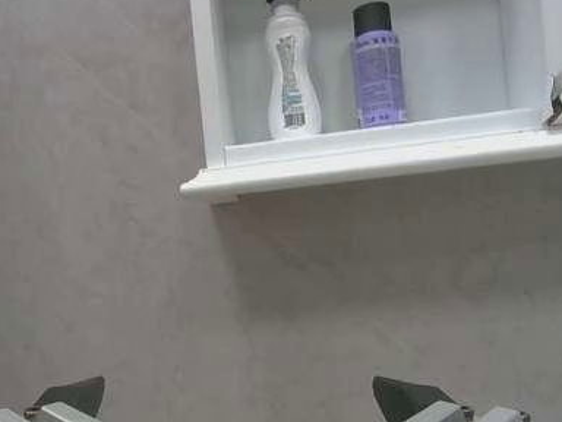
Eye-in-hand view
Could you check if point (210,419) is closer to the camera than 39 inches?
yes
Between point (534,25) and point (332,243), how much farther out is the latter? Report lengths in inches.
about 3.9 inches
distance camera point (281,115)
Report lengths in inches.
about 21.6 inches
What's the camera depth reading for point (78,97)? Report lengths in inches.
about 24.8 inches
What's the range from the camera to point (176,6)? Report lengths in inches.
about 24.6 inches
